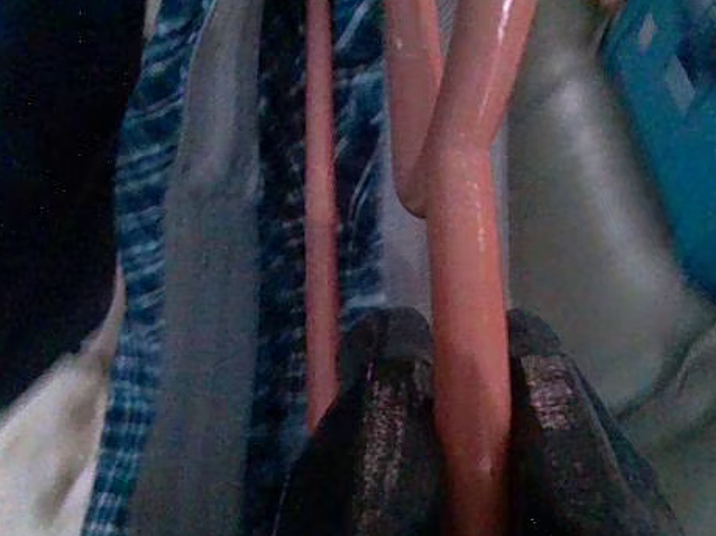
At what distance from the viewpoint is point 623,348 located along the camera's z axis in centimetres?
63.8

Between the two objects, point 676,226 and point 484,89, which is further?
point 676,226

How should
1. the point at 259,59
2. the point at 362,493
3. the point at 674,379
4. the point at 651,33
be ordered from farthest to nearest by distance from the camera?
the point at 651,33, the point at 674,379, the point at 259,59, the point at 362,493

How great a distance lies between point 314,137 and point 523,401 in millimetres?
89

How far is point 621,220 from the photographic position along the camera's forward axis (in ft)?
2.44

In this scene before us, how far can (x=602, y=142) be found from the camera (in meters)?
0.84

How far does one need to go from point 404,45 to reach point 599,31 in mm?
1000

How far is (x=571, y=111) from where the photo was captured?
0.92 m

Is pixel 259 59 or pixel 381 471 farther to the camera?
pixel 259 59

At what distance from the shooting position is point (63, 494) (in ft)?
2.49

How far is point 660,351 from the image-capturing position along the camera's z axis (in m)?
0.61

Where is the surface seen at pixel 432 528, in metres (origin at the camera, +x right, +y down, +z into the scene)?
(0.007, 0.025, 0.060)

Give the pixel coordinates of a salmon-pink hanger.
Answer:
[465,242]

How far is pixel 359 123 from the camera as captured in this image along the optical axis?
137 mm

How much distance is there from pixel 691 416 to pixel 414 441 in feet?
2.01

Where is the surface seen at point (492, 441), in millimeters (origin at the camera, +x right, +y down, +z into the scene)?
(14, 18, 64)

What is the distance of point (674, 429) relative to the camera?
596 mm
